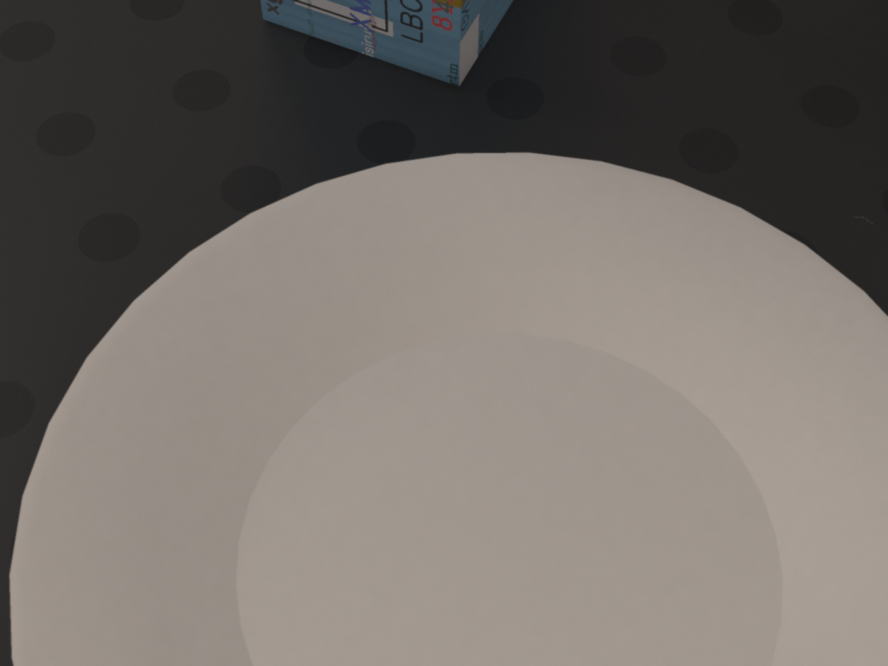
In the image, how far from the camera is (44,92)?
16.40 inches

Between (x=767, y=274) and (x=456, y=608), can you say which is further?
(x=767, y=274)

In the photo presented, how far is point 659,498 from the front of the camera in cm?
33.8

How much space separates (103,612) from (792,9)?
0.274m

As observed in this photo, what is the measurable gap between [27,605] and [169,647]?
1.25 inches

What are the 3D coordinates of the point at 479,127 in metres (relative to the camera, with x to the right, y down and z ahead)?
(0.010, -0.059, 0.410)

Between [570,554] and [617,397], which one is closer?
[570,554]

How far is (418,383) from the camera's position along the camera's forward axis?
356 mm

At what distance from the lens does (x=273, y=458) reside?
34.4cm

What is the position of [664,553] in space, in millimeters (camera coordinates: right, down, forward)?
(51, 51, 330)

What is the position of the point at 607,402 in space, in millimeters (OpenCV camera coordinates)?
(41, 17, 353)

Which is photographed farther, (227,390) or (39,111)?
(39,111)

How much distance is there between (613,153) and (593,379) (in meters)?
0.079

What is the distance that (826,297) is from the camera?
353mm

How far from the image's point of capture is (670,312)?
36.2 cm

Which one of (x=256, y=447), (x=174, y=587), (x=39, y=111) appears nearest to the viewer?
(x=174, y=587)

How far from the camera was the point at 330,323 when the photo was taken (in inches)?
14.18

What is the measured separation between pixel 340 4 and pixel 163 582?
181 millimetres

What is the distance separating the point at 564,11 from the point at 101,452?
20.2 cm

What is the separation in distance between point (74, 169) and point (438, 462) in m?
0.140

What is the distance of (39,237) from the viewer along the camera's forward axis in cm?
38.7

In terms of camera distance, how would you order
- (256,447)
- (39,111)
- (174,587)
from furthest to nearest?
1. (39,111)
2. (256,447)
3. (174,587)

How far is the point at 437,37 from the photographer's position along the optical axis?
0.405 m
